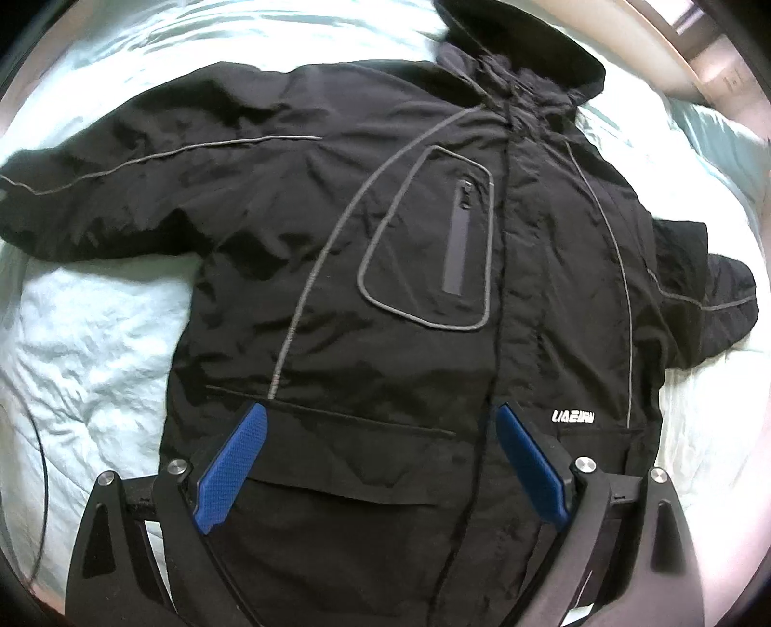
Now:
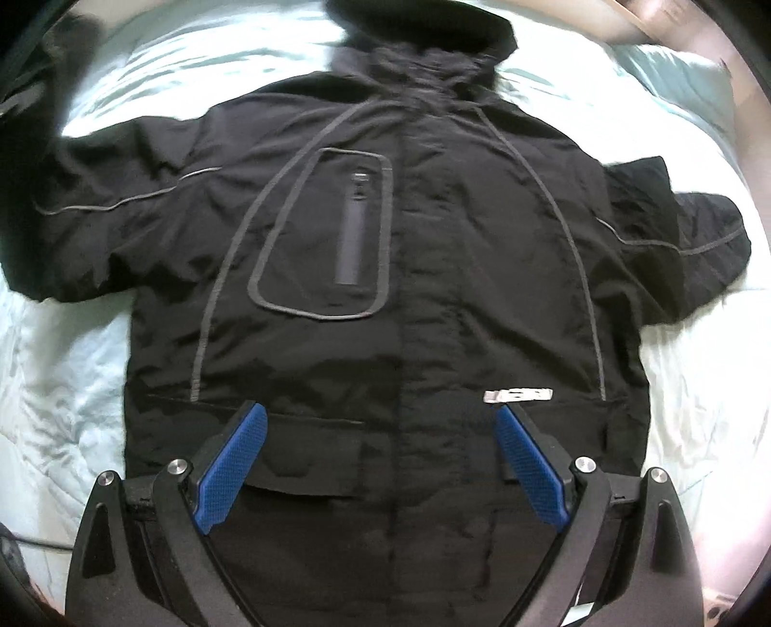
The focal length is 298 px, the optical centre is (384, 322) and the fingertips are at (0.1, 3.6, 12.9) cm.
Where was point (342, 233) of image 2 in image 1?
[449, 240]
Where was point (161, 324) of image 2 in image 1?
[236, 303]
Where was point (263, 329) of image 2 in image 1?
[368, 328]
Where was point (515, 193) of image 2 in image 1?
[589, 233]
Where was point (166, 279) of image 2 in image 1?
[251, 250]
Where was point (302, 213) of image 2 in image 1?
[411, 210]
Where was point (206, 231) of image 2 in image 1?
[305, 205]
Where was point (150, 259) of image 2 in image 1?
[231, 223]
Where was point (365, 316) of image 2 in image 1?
[472, 329]
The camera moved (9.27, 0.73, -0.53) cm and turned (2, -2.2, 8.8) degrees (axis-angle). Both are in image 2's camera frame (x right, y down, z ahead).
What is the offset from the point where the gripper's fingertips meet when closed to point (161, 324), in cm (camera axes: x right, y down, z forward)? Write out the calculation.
Same point in image 1: (236, 303)
Lens distortion: too large to triangulate
Depth by eye ~ 20.3 cm
Right of the camera ~ -19.2 cm
Down from the camera ~ 0.1 cm
Offset = (right, down, depth) - fingertips = (-19.2, 0.1, 20.3) - (0.1, 3.6, 12.9) = (-19.3, -3.5, 7.4) cm
If I closed now, would that point be between the fingertips? no
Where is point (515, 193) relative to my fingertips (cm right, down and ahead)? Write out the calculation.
Same point in image 1: (589, 233)
Lens distortion: too large to triangulate
Depth by eye ~ 27.5 cm
Right of the camera ~ 14.0 cm
Down from the camera ~ -13.8 cm
Offset = (right, down, depth) - fingertips = (14.0, -13.8, 27.5) - (0.1, 3.6, 12.9) = (13.9, -17.4, 14.6) cm
If I closed now, would that point be between the fingertips? no
